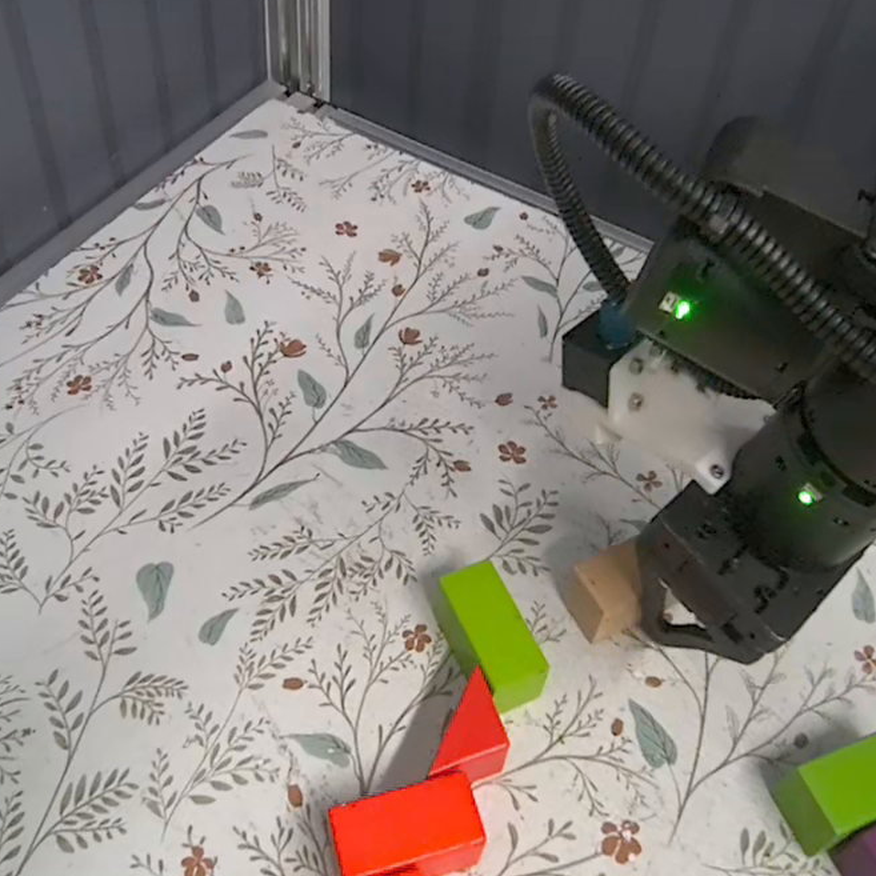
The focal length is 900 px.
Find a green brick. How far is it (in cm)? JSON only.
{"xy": [491, 639], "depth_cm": 41.2}
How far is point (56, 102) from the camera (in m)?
0.589
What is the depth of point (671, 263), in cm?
28.4
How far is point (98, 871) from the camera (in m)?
0.369
